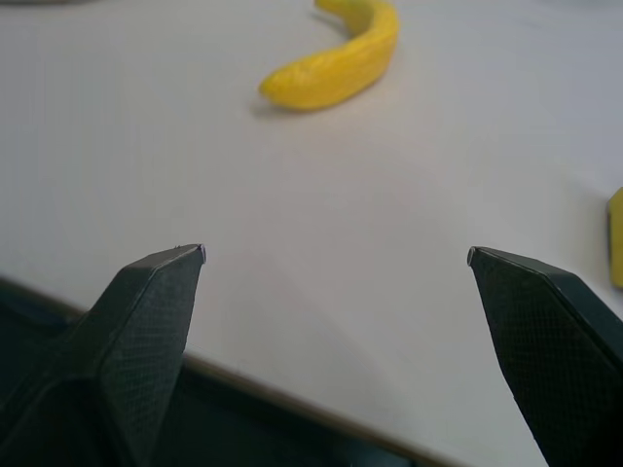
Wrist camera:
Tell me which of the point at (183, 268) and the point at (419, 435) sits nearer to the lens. The point at (183, 268).
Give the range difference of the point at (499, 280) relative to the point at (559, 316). About 20 millimetres.
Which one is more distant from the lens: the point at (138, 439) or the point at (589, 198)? The point at (589, 198).
